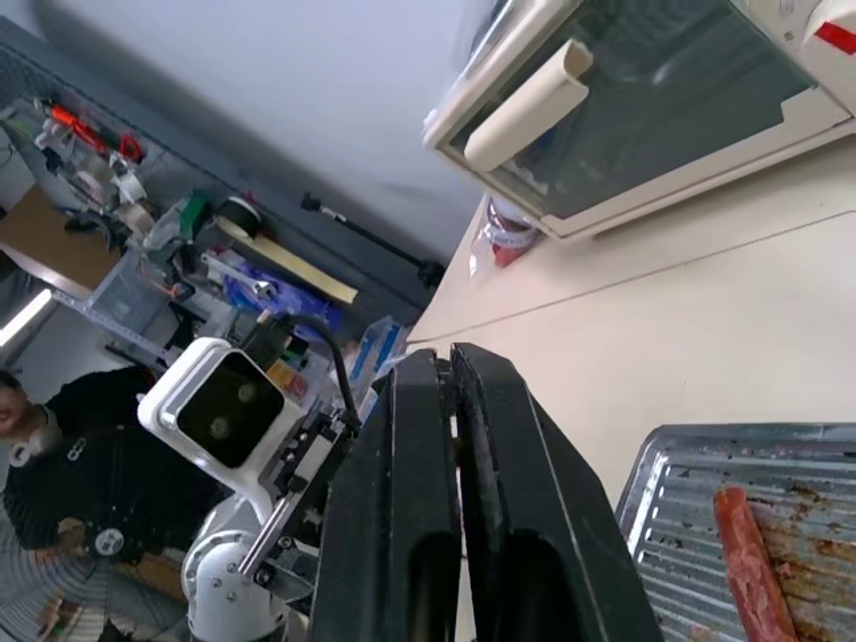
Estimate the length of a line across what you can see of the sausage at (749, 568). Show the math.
Real size ≈ 1.7 cm
Edges: (728, 576), (770, 561)
Size in the image = √((770 - 728)² + (576 - 561)²) = 45 px
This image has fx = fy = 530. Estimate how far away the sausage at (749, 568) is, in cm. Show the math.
Distance = focal length · real size / size in the image = 530 · 1.7 / 45 = 20.0 cm
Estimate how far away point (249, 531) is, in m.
0.285
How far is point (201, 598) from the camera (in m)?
0.284
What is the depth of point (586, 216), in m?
0.473
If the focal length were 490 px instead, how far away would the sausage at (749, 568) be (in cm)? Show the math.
Distance = focal length · real size / size in the image = 490 · 1.7 / 45 = 18.5 cm
